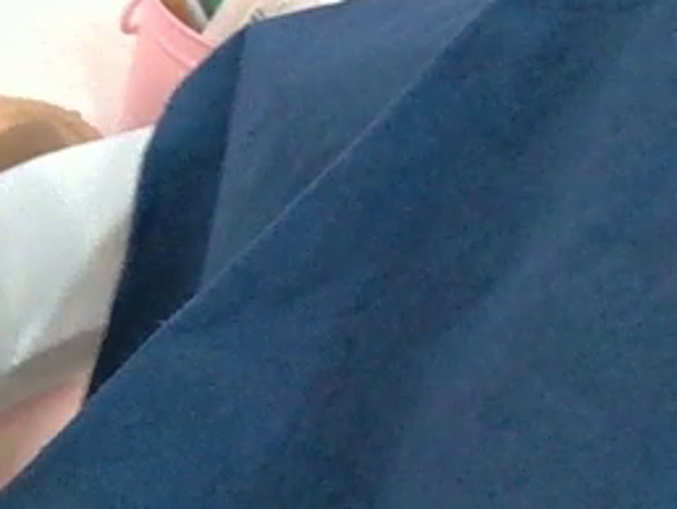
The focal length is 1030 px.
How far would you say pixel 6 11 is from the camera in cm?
60.2

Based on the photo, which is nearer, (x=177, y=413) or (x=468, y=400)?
(x=468, y=400)

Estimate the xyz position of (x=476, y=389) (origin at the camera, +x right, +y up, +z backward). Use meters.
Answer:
(0.011, -0.011, -0.081)

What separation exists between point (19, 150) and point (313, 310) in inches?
14.13

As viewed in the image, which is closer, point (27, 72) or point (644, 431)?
point (644, 431)

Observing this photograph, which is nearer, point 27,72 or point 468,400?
point 468,400

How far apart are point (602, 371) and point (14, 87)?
1.749 ft

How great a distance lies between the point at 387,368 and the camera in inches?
3.69

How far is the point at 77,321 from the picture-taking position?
0.534ft

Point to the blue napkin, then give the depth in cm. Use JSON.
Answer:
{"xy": [657, 247], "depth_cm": 7.2}

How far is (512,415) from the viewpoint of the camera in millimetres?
76

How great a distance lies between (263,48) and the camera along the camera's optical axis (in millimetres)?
155

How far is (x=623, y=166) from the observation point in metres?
0.08

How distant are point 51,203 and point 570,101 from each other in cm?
9.3

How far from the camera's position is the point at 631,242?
2.89 inches

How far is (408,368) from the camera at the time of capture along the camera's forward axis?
0.09m

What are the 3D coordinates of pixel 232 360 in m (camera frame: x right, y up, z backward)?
(-0.011, -0.011, -0.104)
